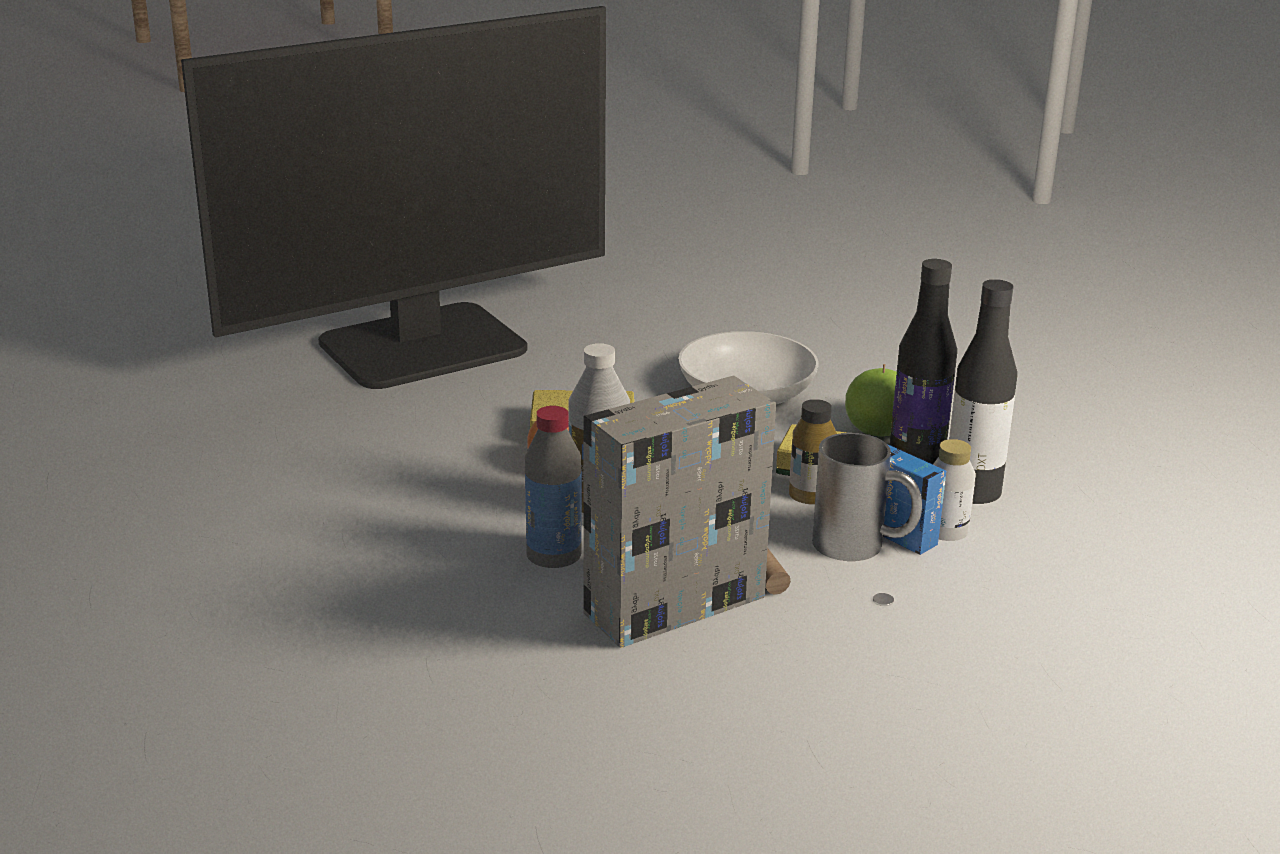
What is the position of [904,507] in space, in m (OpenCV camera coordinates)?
(0.257, 0.078, 1.600)

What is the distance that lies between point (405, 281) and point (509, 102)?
245mm

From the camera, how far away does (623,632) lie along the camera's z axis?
1453 millimetres

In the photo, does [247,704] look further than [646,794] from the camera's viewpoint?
Yes

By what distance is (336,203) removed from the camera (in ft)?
6.145

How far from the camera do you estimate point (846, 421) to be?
1.857m

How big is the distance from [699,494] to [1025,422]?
22.73 inches

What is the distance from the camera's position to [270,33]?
3.355 meters

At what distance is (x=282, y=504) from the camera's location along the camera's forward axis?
5.493 feet

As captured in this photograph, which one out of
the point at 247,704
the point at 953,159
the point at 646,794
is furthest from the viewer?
the point at 953,159

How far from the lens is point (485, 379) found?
6.363ft

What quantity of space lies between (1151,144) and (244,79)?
5.413 feet

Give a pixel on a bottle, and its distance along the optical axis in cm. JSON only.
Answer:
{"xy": [956, 489], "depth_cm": 160.3}

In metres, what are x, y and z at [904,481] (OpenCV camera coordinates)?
(0.251, 0.052, 1.560)

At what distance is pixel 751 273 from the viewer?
2245mm

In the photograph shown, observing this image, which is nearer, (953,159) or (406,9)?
(953,159)

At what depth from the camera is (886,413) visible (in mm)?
1783

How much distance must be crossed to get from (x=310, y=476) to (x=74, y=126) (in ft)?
4.408
